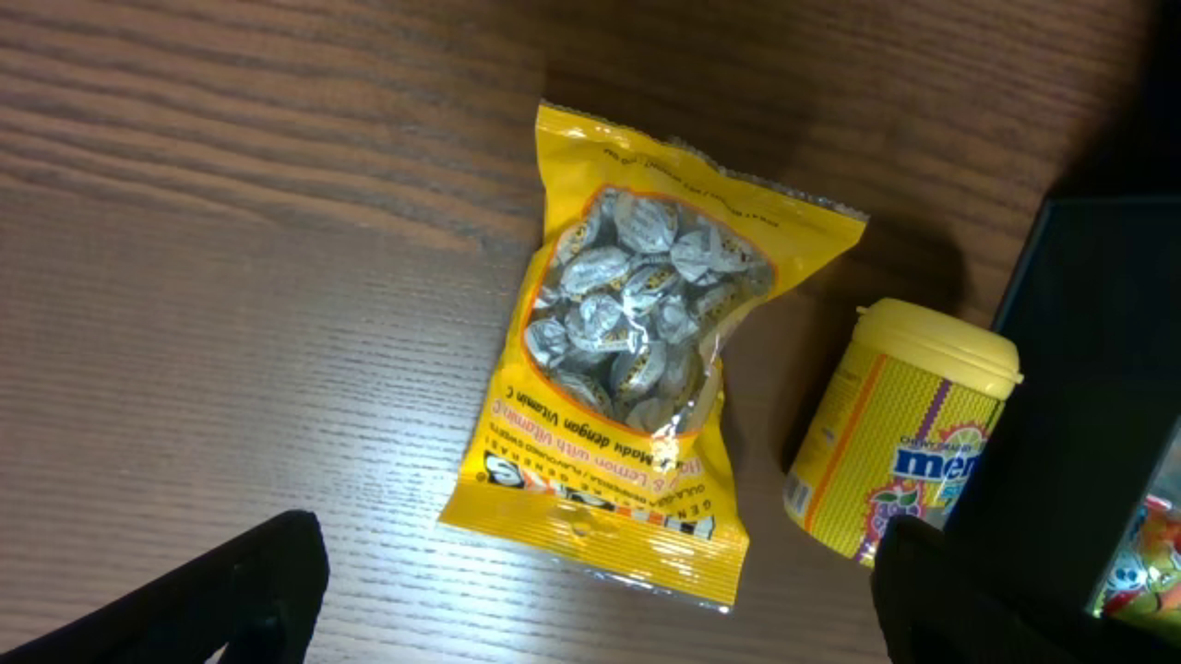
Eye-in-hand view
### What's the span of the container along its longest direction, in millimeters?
91 millimetres

